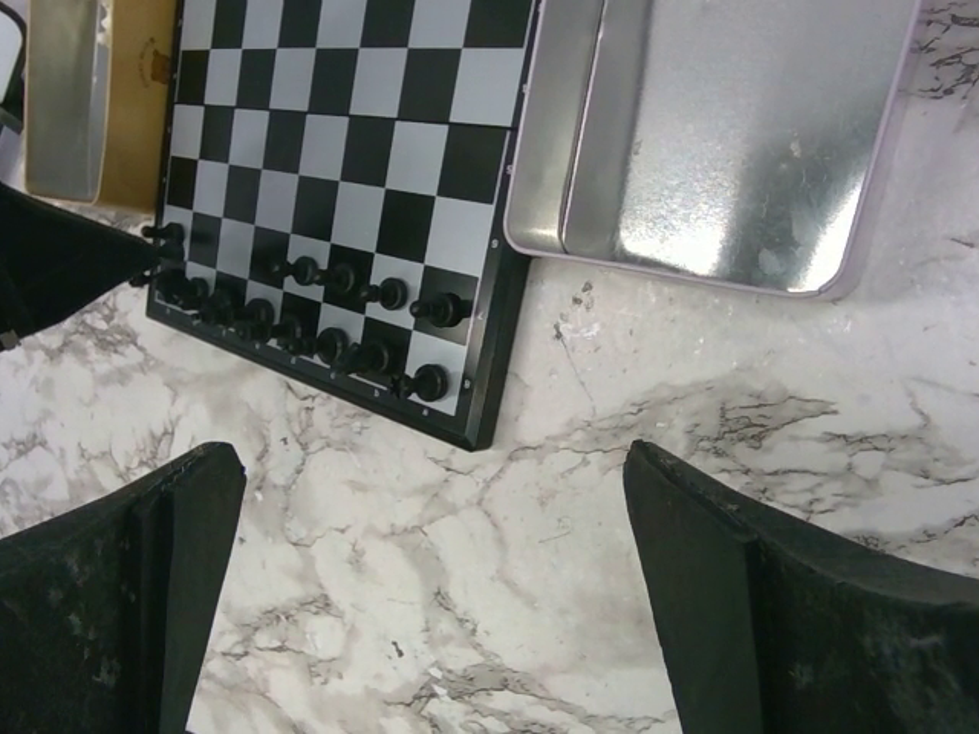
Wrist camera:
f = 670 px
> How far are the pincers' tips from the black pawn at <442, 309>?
6.2in
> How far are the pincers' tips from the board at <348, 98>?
9.7in
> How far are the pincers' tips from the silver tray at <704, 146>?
6.9in
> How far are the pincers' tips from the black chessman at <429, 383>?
6.2in
